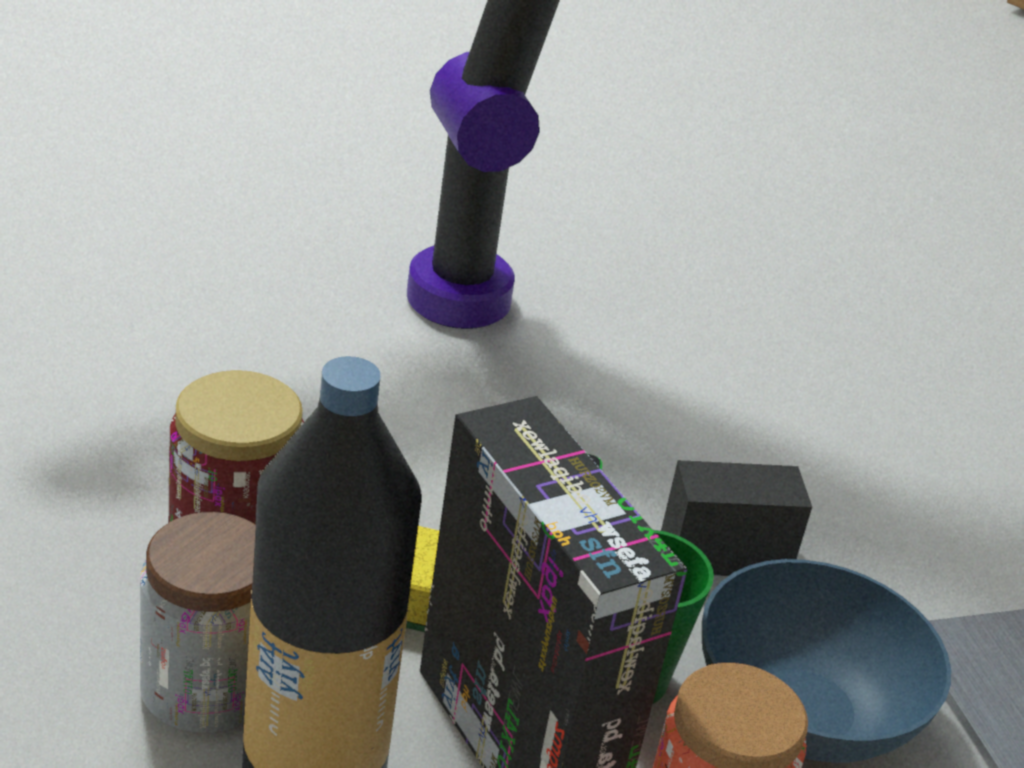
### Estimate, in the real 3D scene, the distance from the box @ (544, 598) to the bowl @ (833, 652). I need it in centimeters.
The Euclidean distance from the box @ (544, 598) to the bowl @ (833, 652) measures 31.7 centimeters.

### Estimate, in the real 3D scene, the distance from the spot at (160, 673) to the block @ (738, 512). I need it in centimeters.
The Euclidean distance from the spot at (160, 673) to the block @ (738, 512) measures 42.5 centimeters.

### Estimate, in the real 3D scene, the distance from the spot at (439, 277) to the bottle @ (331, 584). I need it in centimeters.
The Euclidean distance from the spot at (439, 277) to the bottle @ (331, 584) measures 60.7 centimeters.

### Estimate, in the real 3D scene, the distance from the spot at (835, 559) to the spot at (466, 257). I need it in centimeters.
The Euclidean distance from the spot at (835, 559) to the spot at (466, 257) measures 40.5 centimeters.

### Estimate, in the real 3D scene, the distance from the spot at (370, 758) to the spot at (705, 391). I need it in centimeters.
The Euclidean distance from the spot at (370, 758) to the spot at (705, 391) measures 55.5 centimeters.

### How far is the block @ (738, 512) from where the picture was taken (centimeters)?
The image puts the block @ (738, 512) at a depth of 120.9 centimeters.

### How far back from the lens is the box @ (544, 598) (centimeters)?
The range from the camera to the box @ (544, 598) is 94.6 centimeters.

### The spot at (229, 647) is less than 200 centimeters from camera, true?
yes

